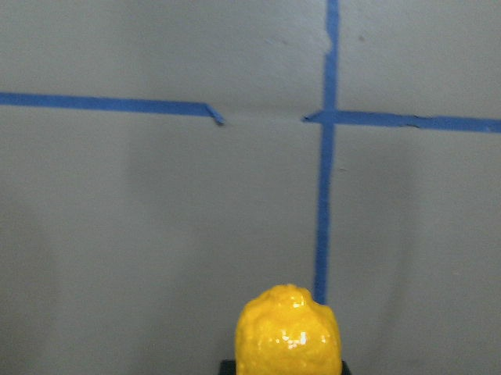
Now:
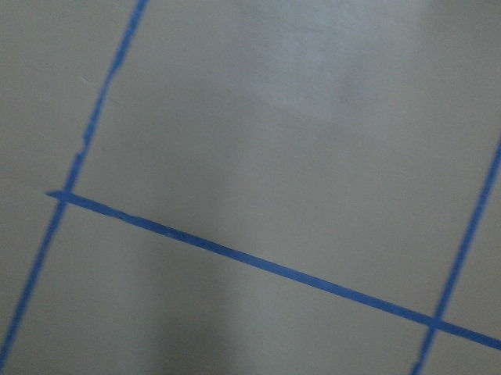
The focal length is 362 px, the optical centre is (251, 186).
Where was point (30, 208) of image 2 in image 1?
[284, 144]
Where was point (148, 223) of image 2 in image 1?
[452, 119]
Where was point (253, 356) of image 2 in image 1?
out of view
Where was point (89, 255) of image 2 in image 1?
[383, 185]
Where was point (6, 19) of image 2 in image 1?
out of view
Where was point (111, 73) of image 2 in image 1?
out of view
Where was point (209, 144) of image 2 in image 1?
out of view
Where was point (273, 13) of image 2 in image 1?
out of view
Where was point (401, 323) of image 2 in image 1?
out of view
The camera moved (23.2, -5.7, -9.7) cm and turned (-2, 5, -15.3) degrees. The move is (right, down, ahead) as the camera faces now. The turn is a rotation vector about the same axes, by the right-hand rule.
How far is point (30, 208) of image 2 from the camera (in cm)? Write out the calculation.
Same point in image 1: (284, 144)
Lens distortion: small
Corrected for the turn = (284, 144) rotated by (2, -5, 15.3) degrees = (264, 138)
Disparity in x = 264 - 30 = 234 px
Pixels from centre = 264 - 251 = 13 px
Depth = (focal length * move right - pixels from centre * move ahead) / disparity = (362 * 23.2 - 13 * (-9.7)) / 234 = (8398.4 - (-126.1)) / 234 = 8524.5 / 234 = 36.4 cm
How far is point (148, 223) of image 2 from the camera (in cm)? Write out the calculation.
Same point in image 1: (452, 119)
Lens distortion: small
Corrected for the turn = (452, 119) rotated by (2, -5, 15.3) degrees = (425, 159)
Disparity in x = 425 - 148 = 277 px
Pixels from centre = 425 - 251 = 174 px
Depth = (focal length * move right - pixels from centre * move ahead) / disparity = (362 * 23.2 - 174 * (-9.7)) / 277 = (8398.4 - (-1687.8)) / 277 = 10086.2 / 277 = 36.4 cm
